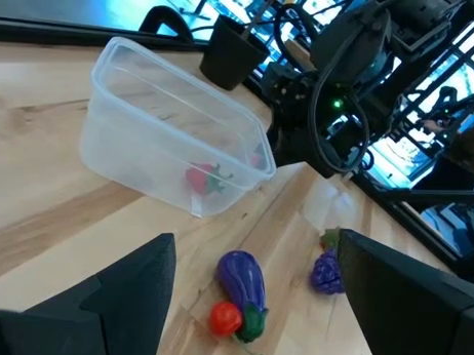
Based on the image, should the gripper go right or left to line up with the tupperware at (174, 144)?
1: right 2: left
2: left
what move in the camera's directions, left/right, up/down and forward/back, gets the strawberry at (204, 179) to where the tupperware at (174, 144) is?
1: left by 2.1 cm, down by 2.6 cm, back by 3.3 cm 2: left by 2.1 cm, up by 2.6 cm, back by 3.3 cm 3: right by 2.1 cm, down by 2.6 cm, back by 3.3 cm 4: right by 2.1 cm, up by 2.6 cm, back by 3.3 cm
2: left by 2.1 cm, up by 2.6 cm, back by 3.3 cm
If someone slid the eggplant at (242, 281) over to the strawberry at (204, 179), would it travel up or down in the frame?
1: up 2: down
1: up
